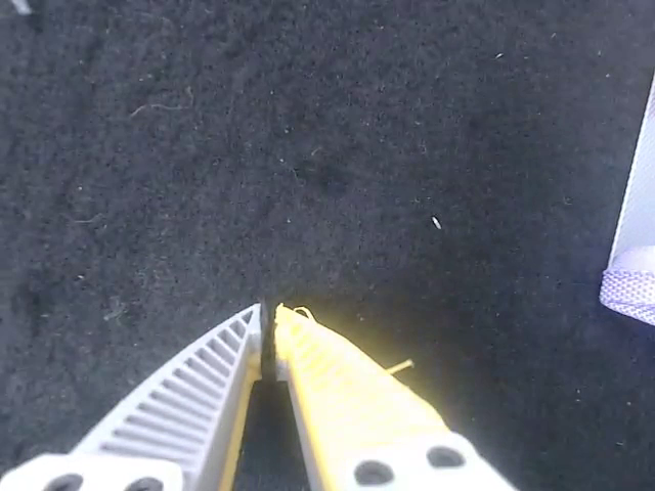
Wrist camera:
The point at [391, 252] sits 5.5 in from the camera.
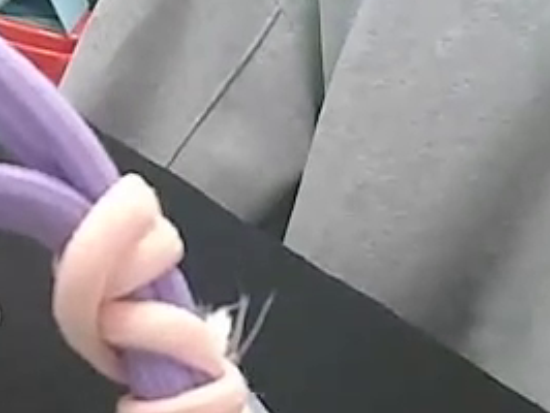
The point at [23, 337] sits 15.5 in from the camera.
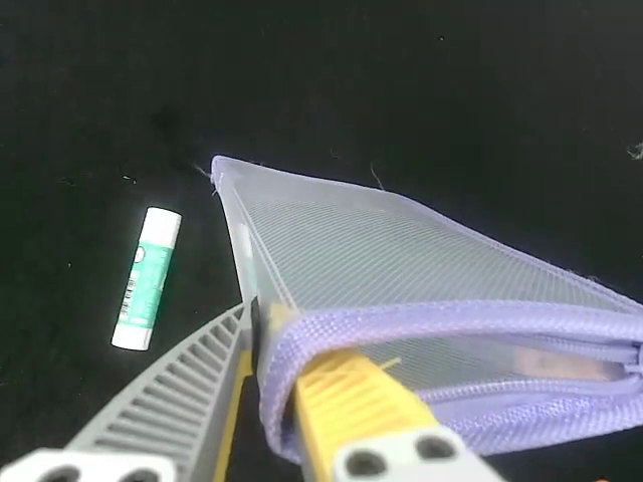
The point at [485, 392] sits 5.2 in from the camera.
